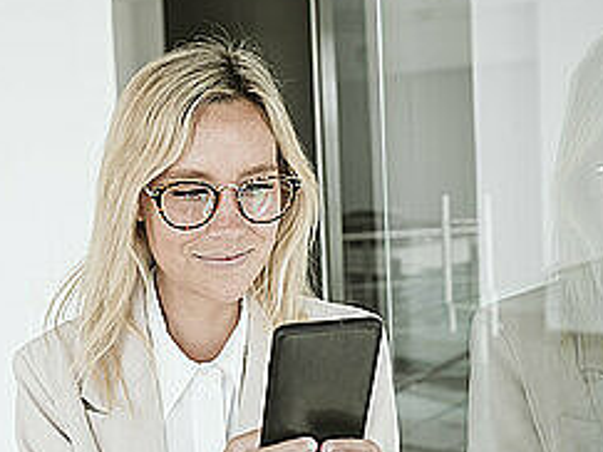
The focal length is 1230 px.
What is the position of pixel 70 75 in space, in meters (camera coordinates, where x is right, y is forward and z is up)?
(-0.64, 3.39, 0.42)

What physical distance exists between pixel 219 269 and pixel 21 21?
7.75 ft

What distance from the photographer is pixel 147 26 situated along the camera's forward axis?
471 cm

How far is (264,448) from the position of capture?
1.02 metres

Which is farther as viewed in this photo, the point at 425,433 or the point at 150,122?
the point at 425,433

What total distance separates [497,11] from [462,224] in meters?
0.32

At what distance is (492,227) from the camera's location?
130cm

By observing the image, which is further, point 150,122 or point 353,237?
point 353,237

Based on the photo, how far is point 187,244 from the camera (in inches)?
47.7

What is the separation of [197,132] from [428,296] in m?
0.64

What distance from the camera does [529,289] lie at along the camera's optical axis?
46.3 inches

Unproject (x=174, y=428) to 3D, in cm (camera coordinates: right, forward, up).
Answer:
(-13, 126, -21)

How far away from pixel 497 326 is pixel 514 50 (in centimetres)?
31

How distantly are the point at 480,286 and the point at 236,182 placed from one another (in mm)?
340

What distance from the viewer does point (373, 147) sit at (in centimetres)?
229

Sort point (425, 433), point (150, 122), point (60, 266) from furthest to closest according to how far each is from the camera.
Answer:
point (60, 266), point (425, 433), point (150, 122)

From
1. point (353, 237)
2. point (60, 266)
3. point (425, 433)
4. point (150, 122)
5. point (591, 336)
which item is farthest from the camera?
point (60, 266)

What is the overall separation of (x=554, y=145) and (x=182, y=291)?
1.37 ft

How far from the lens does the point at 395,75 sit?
6.28 feet

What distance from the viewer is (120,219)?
48.1 inches

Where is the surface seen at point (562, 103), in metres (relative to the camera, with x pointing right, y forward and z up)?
(0.21, 1.03, 0.10)

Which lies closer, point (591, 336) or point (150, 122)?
point (591, 336)

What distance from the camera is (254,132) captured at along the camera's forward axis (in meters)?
1.23
